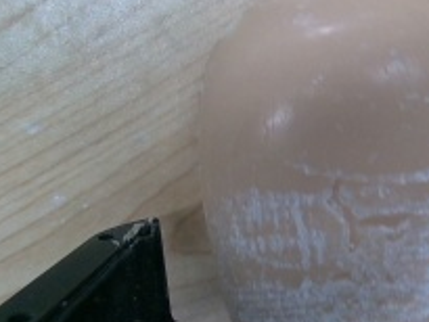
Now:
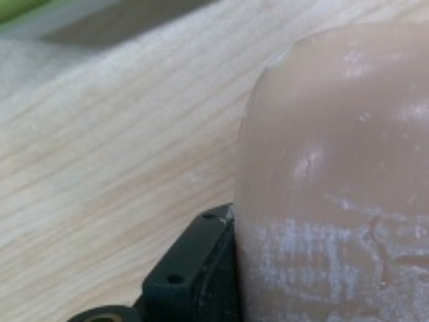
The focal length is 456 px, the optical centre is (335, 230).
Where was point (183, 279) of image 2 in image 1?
on the gripper
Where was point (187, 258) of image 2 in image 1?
on the gripper
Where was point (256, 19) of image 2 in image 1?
out of view
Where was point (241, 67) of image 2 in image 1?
out of view
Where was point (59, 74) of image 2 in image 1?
out of view
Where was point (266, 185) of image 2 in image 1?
moved
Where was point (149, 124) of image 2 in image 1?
out of view
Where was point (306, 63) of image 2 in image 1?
moved
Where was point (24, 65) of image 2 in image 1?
out of view
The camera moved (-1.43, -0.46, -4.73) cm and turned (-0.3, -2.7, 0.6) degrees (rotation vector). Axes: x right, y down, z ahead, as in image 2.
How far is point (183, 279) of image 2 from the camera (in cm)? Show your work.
In image 1: it moves with the camera, so can't triangulate
Depth by eye ≈ 6.6 cm
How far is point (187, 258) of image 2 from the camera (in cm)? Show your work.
In image 1: it moves with the camera, so can't triangulate
Depth by eye ≈ 7.1 cm
